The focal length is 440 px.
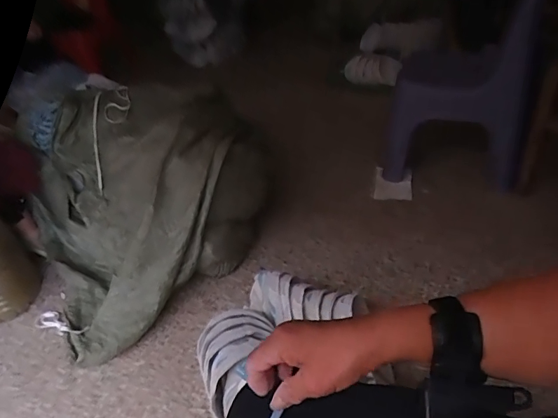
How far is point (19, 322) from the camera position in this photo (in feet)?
3.735

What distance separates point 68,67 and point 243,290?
131.7 cm

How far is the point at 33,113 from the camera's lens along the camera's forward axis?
1.296 metres

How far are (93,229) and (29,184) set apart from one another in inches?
9.70

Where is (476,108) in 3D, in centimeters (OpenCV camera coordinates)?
(50.4, -25.7, 112.2)

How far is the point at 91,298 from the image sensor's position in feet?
3.820

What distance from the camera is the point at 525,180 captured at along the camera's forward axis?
3.703 feet

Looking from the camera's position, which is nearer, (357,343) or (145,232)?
(357,343)

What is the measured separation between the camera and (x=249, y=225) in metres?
1.237

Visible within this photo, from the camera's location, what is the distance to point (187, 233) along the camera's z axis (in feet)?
3.556

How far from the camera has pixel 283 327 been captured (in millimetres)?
378

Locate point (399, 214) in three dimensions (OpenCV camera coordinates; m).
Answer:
(0.355, 0.018, 1.298)

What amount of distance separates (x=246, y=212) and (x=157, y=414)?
55.4 cm

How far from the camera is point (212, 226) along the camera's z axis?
1141mm

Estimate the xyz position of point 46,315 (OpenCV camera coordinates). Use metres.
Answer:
(-0.602, 0.277, 1.139)

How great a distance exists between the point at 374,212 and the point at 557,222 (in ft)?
1.553

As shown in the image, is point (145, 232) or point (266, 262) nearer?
point (145, 232)

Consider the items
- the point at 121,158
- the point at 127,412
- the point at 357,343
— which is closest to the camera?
the point at 357,343

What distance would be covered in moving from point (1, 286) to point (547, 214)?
141.9 cm

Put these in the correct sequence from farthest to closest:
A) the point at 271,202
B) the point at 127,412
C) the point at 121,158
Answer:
1. the point at 271,202
2. the point at 121,158
3. the point at 127,412

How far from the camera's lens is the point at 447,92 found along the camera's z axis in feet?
3.867

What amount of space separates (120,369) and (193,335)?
6.86 inches

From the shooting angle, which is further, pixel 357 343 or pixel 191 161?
pixel 191 161
